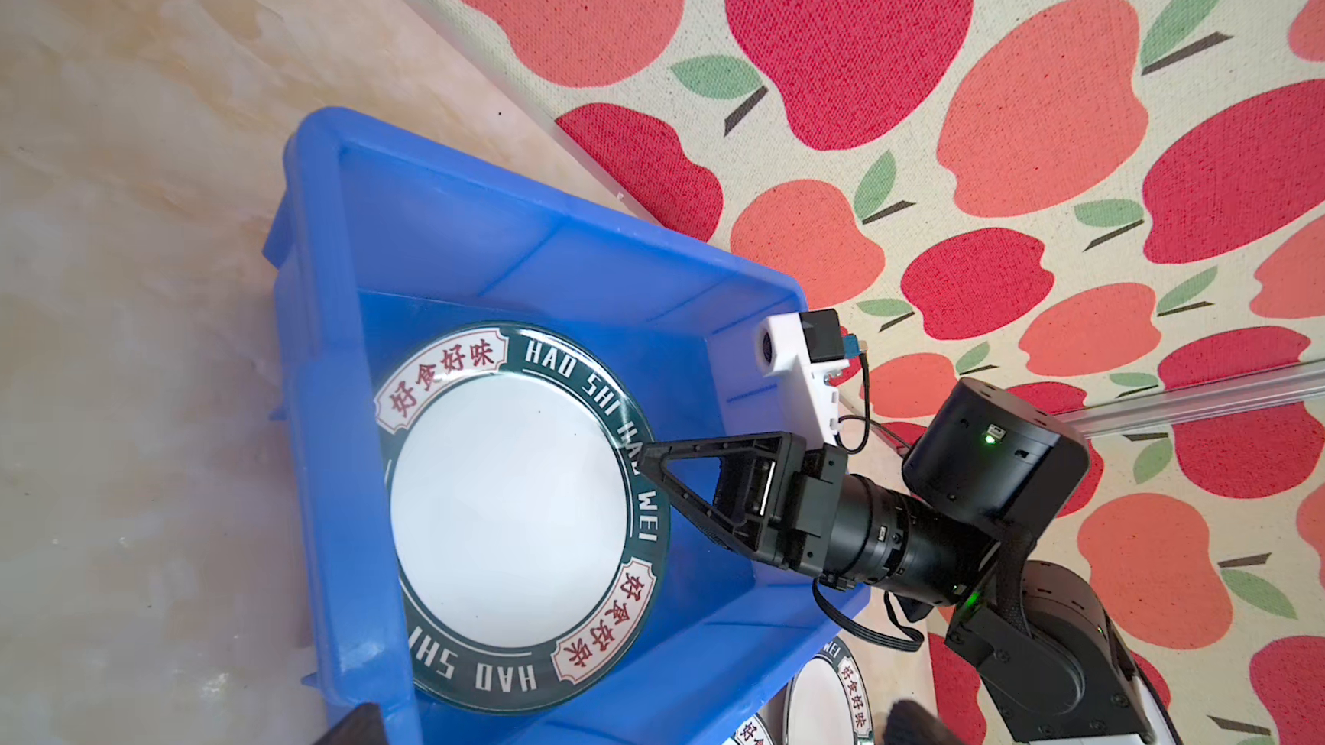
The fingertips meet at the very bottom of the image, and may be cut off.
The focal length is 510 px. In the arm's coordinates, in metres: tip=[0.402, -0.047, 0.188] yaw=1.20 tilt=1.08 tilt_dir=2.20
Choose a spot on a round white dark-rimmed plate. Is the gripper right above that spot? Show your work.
Round white dark-rimmed plate: pixel (529, 519)
Going straight down, the gripper lands at: (325, 685)
Gap right in the picture ≈ 0.083 m
Gap up in the picture ≈ 0.074 m
Picture right, in the arm's axes = (cos(yaw), sin(yaw)) = (cos(1.20), sin(1.20)) = (0.362, 0.932)
Picture up, in the arm's axes = (-sin(yaw), cos(yaw)) = (-0.932, 0.362)
Move = gap right × picture right + gap up × picture up = 0.083 × (0.362, 0.932) + 0.074 × (-0.932, 0.362) = (-0.039, 0.104) m
New position = tip + move = (0.402, -0.047) + (-0.039, 0.104) = (0.363, 0.057) m
Length of the move = √((-0.039)² + 0.104²) = 0.111 m
Lined up (within 0.02 m)? 0.111 ≥ 0.02, so no
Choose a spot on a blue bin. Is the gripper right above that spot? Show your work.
Blue bin: pixel (416, 242)
Going straight down, the gripper lands at: (325, 685)
Gap right in the picture ≈ -0.013 m (measured in the arm's xy plane; from this camera angle, the point appears right of the landing spot)
Gap up in the picture ≈ 0.166 m
Picture right, in the arm's axes = (cos(yaw), sin(yaw)) = (cos(1.20), sin(1.20)) = (0.362, 0.932)
Picture up, in the arm's axes = (-sin(yaw), cos(yaw)) = (-0.932, 0.362)
Move = gap right × picture right + gap up × picture up = -0.013 × (0.362, 0.932) + 0.166 × (-0.932, 0.362) = (-0.159, 0.048) m
New position = tip + move = (0.402, -0.047) + (-0.159, 0.048) = (0.243, 0.001) m
Length of the move = √((-0.159)² + 0.048²) = 0.166 m
Lined up (within 0.02 m)? 0.166 ≥ 0.02, so no
